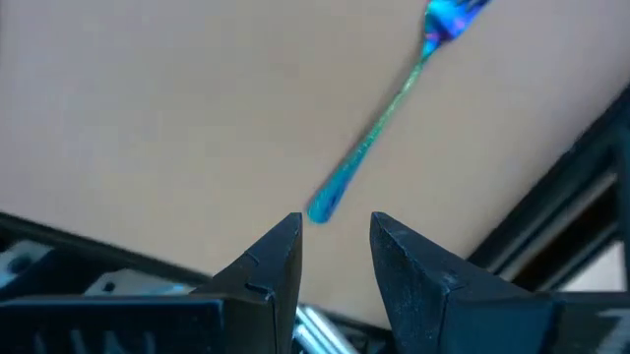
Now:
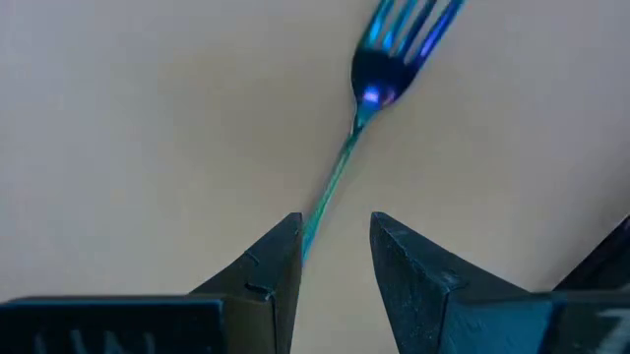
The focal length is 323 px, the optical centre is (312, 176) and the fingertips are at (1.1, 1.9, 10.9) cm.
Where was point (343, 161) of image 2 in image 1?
[402, 91]
